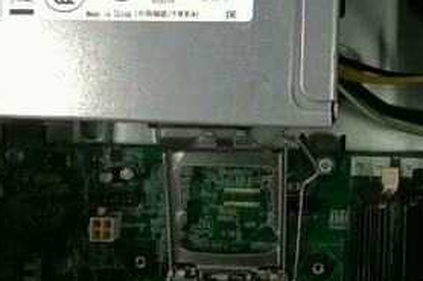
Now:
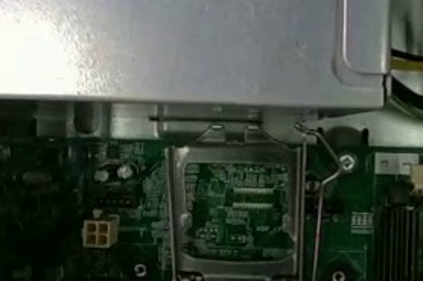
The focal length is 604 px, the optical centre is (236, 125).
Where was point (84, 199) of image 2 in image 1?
[89, 199]
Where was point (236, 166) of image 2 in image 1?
[226, 168]
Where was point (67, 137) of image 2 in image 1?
[74, 142]
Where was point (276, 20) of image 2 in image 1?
[249, 59]
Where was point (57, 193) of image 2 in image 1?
[65, 193]
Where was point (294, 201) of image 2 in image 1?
[277, 200]
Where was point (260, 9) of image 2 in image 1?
[237, 51]
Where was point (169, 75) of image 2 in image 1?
[167, 101]
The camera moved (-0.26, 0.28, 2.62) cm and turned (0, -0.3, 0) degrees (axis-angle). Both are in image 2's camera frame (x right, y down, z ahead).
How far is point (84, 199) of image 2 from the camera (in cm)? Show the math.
Match in image 1: (89, 199)
Lens distortion: small
Corrected for the turn = (89, 199) rotated by (0, 0.3, 0) degrees = (92, 199)
Disparity in x = 92 − 84 = 8 px, too small to triangulate
Estimated depth ≈ 23.0 cm
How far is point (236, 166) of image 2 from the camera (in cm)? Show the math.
Match in image 1: (226, 168)
Lens distortion: small
Corrected for the turn = (226, 168) rotated by (0, 0.3, 0) degrees = (229, 168)
Disparity in x = 229 − 236 = -7 px, too small to triangulate
Estimated depth ≈ 22.8 cm
